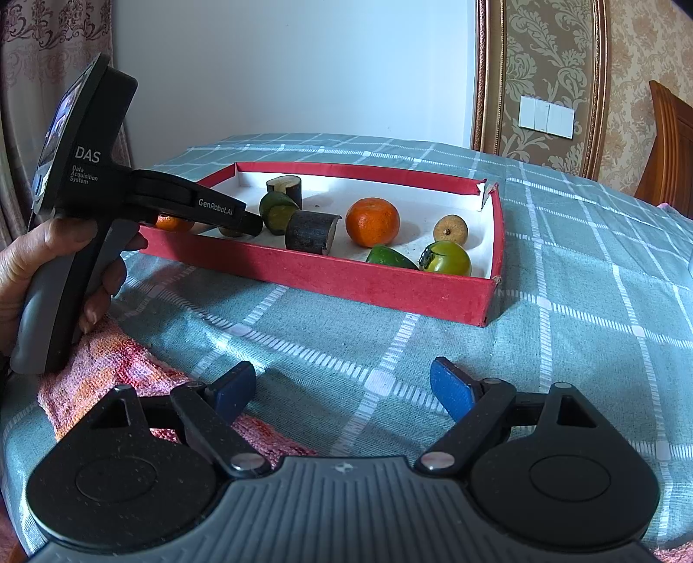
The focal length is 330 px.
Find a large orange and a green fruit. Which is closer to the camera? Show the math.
Large orange: pixel (371, 221), depth: about 24.7 cm
Green fruit: pixel (444, 257), depth: about 19.3 cm
Compare the depths: 19.3 < 24.7
Closer: green fruit
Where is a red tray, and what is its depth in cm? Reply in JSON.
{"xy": [422, 196], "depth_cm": 33.2}
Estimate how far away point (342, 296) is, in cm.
20.8
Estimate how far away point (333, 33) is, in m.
0.710
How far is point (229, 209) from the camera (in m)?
0.190
